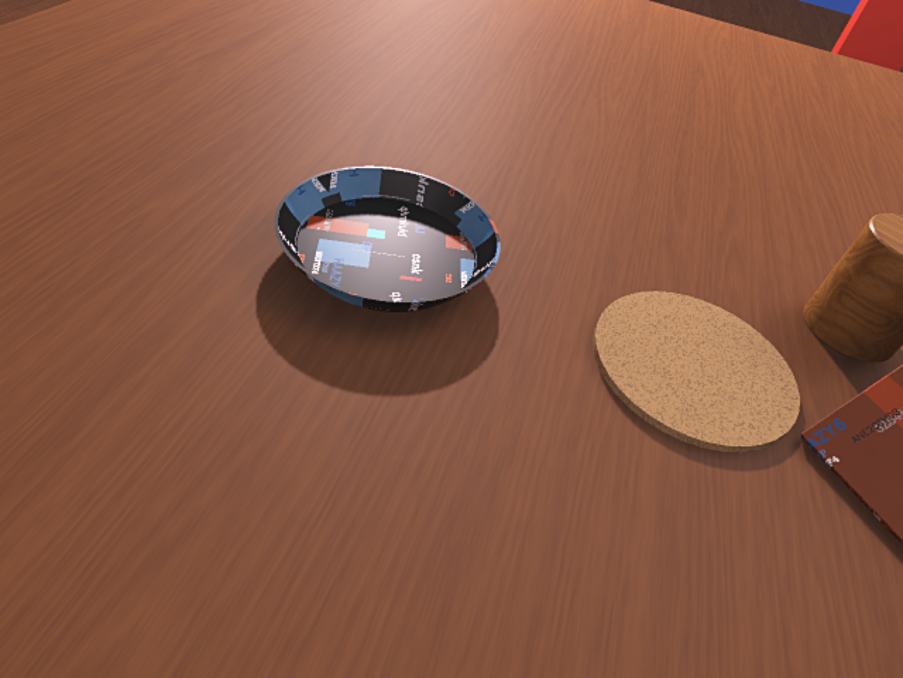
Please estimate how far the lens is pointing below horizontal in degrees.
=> 44°
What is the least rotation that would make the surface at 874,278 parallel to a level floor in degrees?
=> 90°
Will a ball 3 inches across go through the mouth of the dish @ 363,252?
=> Yes
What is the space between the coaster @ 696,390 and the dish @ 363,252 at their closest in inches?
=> 2 inches
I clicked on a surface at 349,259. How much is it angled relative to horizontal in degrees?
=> 0°
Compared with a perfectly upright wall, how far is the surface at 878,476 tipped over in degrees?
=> 47°
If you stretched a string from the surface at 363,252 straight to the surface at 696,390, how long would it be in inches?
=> 6 inches
